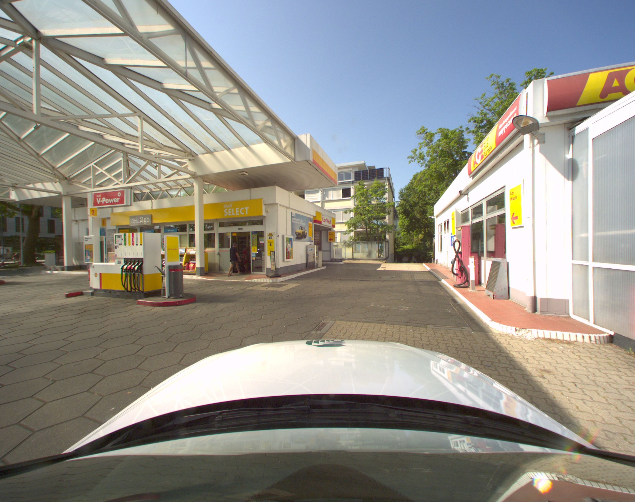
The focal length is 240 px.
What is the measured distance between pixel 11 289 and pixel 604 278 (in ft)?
57.3

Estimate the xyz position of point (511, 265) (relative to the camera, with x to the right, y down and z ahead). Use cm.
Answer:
(456, 38, 570)

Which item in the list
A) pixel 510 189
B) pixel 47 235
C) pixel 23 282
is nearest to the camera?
pixel 510 189

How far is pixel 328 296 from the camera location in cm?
710

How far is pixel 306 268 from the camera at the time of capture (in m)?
14.3

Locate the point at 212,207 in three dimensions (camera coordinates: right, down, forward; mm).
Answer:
(-5659, -2148, 12299)

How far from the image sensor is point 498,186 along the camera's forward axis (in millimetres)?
6399

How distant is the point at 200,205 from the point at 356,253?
19812 millimetres

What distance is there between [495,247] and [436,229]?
10583 mm

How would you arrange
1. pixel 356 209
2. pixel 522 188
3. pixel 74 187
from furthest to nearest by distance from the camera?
1. pixel 356 209
2. pixel 74 187
3. pixel 522 188

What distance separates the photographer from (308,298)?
6.92 meters

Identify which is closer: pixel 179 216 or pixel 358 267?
pixel 179 216

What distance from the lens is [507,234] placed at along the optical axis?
5866 mm

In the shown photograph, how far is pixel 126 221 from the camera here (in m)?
14.4

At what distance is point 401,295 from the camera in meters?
6.89

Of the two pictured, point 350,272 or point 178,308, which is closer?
point 178,308

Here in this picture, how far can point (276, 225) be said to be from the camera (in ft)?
37.9

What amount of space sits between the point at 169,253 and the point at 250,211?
5276 mm

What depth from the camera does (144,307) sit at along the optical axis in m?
6.17

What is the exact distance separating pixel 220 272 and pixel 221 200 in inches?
145

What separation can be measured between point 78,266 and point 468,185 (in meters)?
23.7

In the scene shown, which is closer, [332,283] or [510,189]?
[510,189]

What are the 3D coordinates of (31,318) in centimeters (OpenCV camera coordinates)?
(-631, 148, 516)
